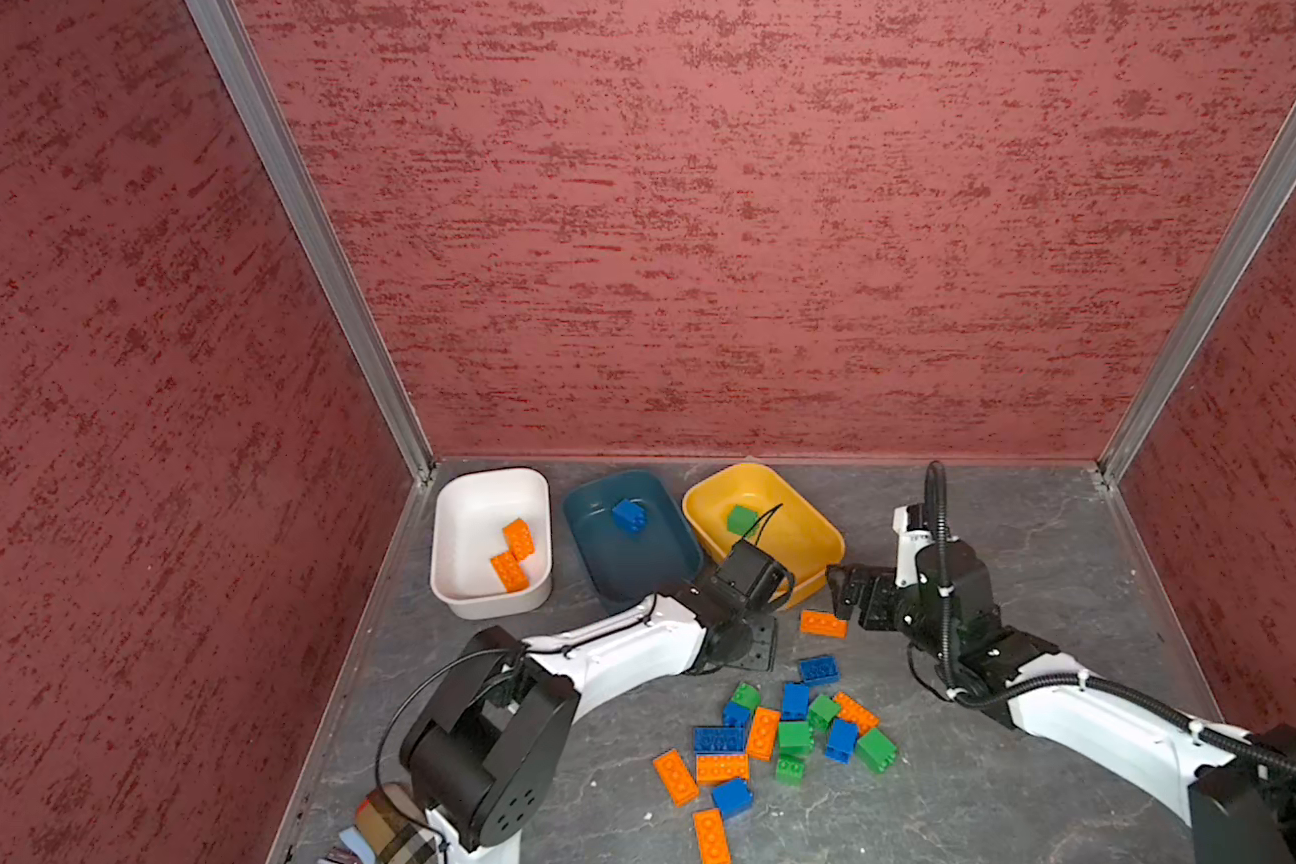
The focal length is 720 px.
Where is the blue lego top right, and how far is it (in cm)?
(814, 670), 97.5 cm
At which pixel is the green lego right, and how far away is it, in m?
(875, 746), 0.899 m
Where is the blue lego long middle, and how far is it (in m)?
(707, 740), 0.918 m
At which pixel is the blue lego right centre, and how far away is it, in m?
(839, 747), 0.896 m
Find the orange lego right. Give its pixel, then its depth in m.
(866, 721), 0.935 m
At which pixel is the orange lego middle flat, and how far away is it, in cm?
(711, 768), 88.7 cm
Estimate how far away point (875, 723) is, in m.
0.934
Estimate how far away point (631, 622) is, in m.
0.614
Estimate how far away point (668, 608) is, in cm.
66.1
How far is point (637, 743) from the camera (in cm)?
92.4
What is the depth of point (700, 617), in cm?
66.6
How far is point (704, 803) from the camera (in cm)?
88.1
